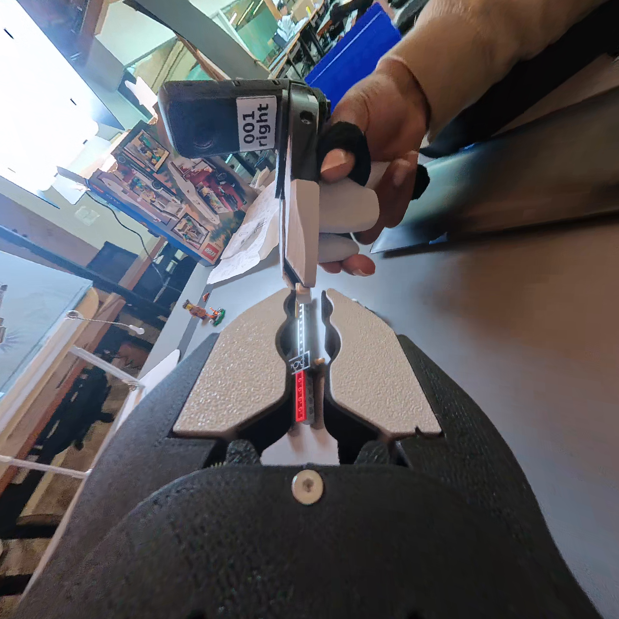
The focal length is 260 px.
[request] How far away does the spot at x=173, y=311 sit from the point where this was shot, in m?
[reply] 0.636 m.
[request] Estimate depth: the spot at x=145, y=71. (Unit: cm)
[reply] Roughly 464.5 cm from the viewpoint.
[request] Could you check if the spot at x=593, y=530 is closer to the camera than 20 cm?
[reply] yep
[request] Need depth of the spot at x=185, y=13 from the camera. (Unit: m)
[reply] Maybe 0.910 m.
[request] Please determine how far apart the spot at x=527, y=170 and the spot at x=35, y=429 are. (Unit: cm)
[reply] I get 178.4 cm.
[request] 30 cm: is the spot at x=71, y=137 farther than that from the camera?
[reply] yep
